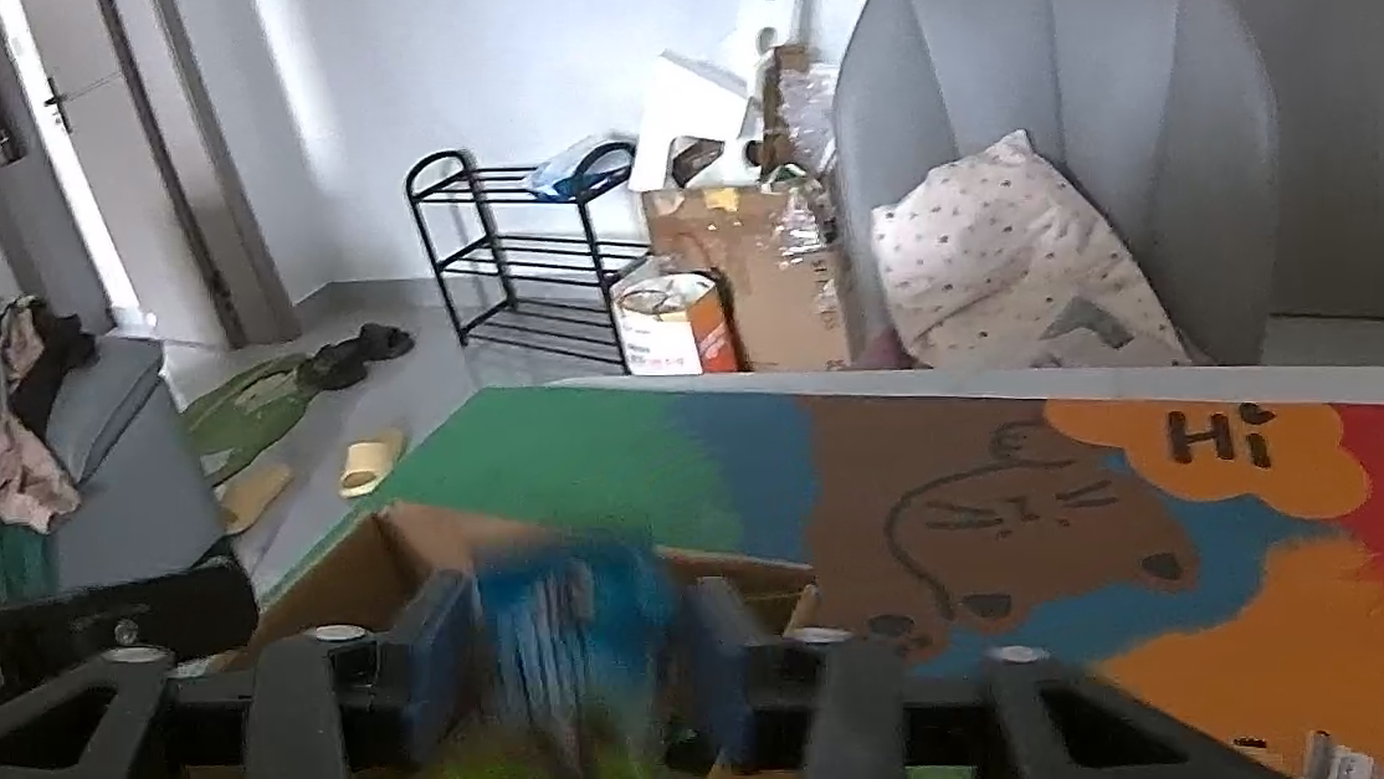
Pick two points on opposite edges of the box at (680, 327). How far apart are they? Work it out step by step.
True size ~ 21.5 cm
Opposite edges: (623, 343), (725, 316)
Size in the image = sqrt((725 - 623)**2 + (343 - 316)**2) = 106 px
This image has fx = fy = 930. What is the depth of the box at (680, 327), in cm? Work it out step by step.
Distance = focal length * true size / size in the image = 930 * 21.5 / 106 = 188.6 cm
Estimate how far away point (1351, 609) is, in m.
0.25
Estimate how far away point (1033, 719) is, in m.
0.07
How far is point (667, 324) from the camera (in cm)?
181.1
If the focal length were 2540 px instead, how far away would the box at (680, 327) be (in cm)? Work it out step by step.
Distance = focal length * true size / size in the image = 2540 * 21.5 / 106 = 515.2 cm
